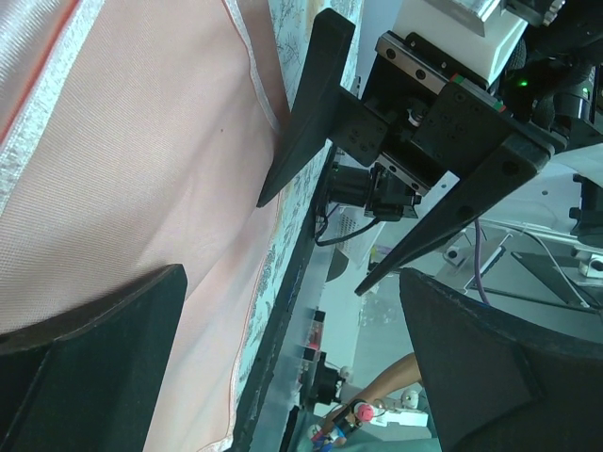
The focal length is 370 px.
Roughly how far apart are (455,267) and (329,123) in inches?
38.23

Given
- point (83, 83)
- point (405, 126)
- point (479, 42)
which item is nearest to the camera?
point (83, 83)

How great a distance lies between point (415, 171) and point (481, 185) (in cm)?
7.1

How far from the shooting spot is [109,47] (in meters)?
0.099

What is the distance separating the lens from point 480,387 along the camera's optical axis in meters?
0.086

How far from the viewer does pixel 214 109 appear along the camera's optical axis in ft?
0.536

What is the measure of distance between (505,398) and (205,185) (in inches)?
5.47

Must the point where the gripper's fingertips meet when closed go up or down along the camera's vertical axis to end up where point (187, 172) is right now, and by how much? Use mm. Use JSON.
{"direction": "up", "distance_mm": 41}

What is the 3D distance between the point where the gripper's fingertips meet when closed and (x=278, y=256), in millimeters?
215

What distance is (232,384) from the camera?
271 mm

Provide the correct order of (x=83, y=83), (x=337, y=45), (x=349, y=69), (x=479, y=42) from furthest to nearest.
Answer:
(x=349, y=69), (x=337, y=45), (x=479, y=42), (x=83, y=83)

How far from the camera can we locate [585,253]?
92.0 cm

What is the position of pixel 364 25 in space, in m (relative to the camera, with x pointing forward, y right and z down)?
(0.669, 0.128, -0.371)

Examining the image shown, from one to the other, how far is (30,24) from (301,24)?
0.234 meters

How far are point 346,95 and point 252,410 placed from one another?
1.063 feet

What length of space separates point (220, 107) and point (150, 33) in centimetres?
5.6

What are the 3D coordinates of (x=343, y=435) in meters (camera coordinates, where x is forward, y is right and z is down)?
(0.983, 0.133, 0.553)

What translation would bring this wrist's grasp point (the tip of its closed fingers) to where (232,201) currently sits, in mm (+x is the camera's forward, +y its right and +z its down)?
(55, -33, -33)

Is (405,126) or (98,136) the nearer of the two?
(98,136)

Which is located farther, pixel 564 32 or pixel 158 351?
pixel 564 32

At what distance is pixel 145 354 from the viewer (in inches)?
4.45

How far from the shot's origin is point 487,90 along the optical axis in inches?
7.31

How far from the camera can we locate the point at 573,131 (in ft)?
0.875

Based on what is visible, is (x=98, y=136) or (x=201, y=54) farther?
(x=201, y=54)

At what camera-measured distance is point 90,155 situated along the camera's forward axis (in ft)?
0.329

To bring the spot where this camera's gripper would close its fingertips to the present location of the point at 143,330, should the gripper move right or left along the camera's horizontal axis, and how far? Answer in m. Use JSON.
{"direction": "left", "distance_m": 0.044}

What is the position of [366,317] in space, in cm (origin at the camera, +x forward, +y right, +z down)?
(282.2, 55.8, 67.6)
